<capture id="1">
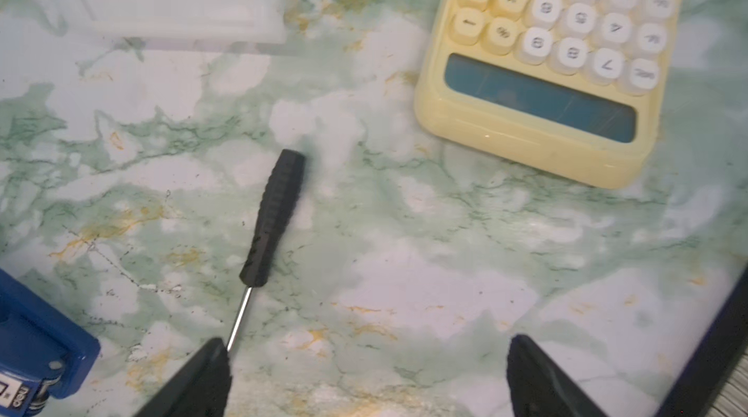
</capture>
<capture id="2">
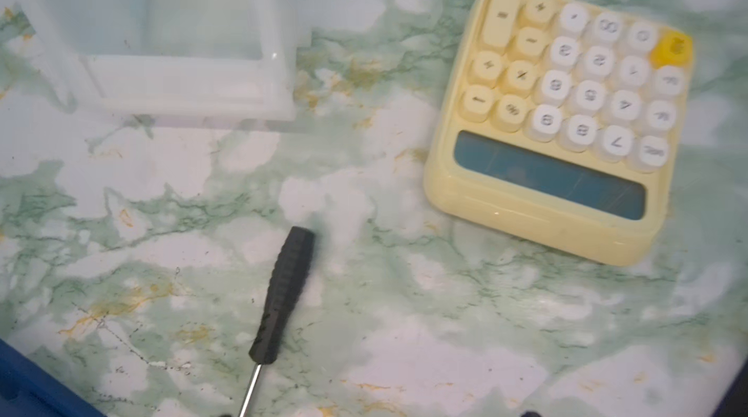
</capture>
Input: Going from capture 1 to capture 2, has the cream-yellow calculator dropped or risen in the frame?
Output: dropped
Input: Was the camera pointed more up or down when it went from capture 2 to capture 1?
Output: down
